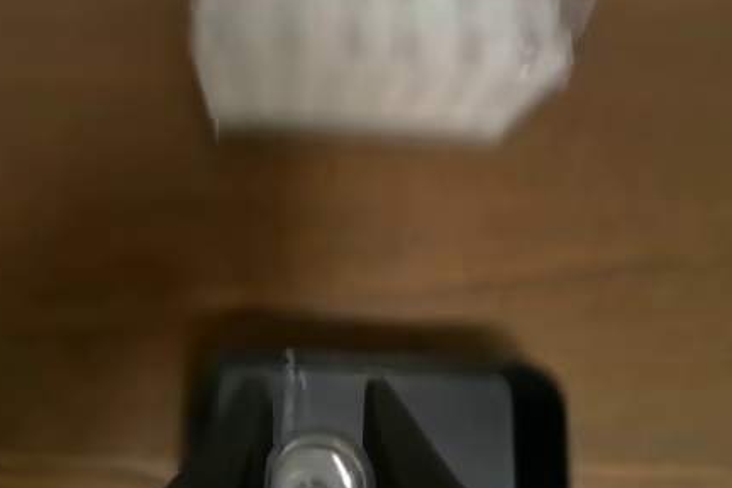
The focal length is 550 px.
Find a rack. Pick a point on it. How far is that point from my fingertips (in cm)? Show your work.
Where the fingertips would meet: pixel (317, 410), depth ≈ 9.7 cm
Rack: pixel (377, 46), depth ≈ 25.5 cm
Forward = object depth - fingertip depth = 25.5 - 9.7 = 15.8 cm
Right of the fingertips ≈ 2.8 cm
Down from the fingertips ≈ -11.1 cm
Straight-line distance = √(forward² + right² + down²) = √(15.8² + 2.8² + (-11.1)²) = 19.5 cm
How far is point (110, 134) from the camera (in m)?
0.32
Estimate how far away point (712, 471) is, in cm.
30.2
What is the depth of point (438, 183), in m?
0.33
